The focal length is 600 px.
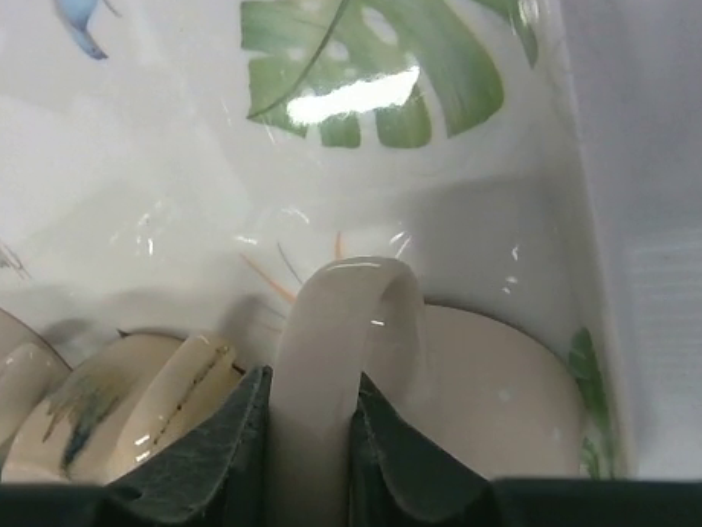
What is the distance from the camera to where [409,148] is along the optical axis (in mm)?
152

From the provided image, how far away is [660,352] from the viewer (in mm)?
165

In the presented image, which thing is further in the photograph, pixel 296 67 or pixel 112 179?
pixel 112 179

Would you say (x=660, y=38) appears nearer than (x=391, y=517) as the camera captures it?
No

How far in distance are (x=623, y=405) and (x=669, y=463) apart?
0.031 meters

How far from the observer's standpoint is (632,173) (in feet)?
0.452

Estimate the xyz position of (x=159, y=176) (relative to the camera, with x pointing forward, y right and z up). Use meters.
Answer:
(0.187, -0.060, 0.027)

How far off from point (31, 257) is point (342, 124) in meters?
0.160

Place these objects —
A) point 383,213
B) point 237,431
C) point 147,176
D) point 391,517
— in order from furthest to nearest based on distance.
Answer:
point 147,176, point 383,213, point 237,431, point 391,517

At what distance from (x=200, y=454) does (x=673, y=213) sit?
0.383 feet

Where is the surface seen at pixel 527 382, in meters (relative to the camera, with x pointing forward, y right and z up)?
(0.176, 0.051, -0.035)

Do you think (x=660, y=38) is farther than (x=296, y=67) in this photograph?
No

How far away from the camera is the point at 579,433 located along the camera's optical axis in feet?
0.613

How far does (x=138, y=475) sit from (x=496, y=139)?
0.107 meters

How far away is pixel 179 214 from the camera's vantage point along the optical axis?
194mm

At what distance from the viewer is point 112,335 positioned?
257mm

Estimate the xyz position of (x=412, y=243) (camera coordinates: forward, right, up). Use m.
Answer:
(0.170, 0.017, 0.005)

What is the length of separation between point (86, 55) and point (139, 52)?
0.063ft

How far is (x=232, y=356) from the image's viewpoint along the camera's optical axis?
0.196 m

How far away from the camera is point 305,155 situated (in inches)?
6.43

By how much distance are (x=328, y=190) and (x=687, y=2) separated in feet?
0.295

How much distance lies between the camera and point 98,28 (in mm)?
161

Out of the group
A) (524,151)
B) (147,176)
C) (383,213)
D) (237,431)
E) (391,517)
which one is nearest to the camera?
(391,517)
